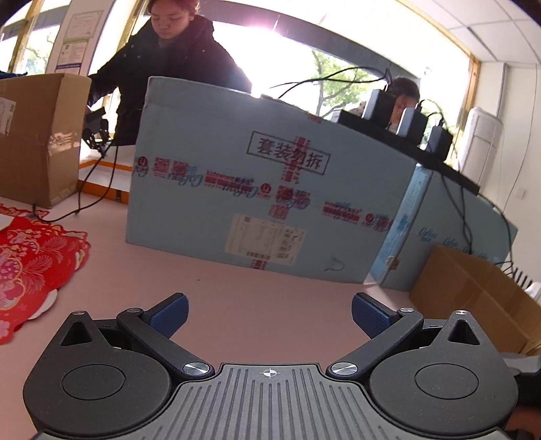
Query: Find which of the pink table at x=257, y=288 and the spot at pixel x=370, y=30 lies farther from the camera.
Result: The spot at pixel x=370, y=30.
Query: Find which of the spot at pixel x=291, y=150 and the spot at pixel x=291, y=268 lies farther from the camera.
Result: The spot at pixel x=291, y=268.
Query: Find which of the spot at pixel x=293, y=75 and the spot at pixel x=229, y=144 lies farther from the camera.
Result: The spot at pixel x=293, y=75.
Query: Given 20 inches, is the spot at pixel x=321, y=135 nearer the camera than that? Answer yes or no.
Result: Yes.
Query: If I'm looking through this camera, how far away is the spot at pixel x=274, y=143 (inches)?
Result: 14.3 inches.
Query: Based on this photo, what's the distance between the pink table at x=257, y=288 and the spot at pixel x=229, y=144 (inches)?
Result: 8.9 inches.
